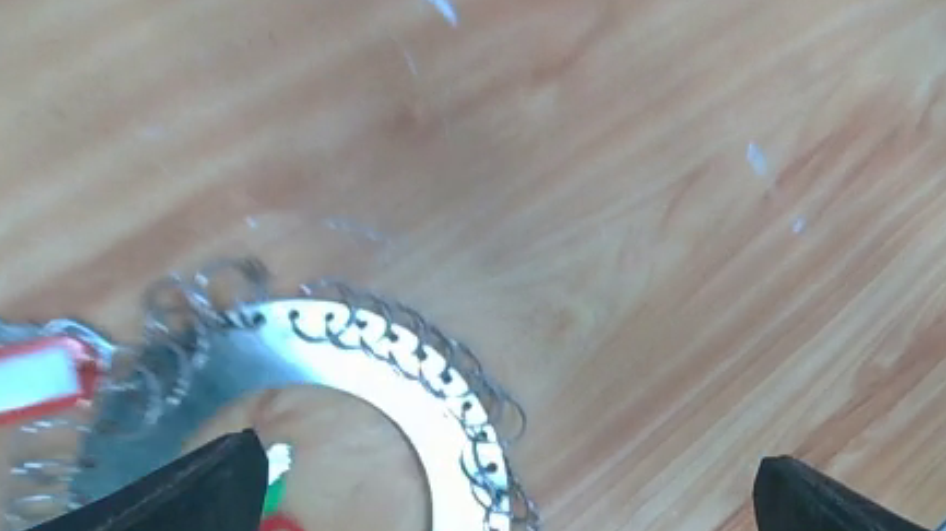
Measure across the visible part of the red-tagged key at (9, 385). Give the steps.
Actual span ≈ 2.2 cm
Opposite edges: (1, 348), (17, 421)
Span in pixels = sqrt((17 - 1)^2 + (421 - 348)^2) = 75 px
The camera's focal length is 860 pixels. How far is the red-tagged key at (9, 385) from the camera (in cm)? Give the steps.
Depth = focal length * actual span / span in pixels = 860 * 2.2 / 75 = 25.2 cm
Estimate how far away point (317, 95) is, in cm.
28.6
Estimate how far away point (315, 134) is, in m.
0.286
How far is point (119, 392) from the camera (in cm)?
26.0
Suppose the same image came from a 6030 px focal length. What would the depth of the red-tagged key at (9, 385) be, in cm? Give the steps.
Depth = focal length * actual span / span in pixels = 6030 * 2.2 / 75 = 176.9 cm
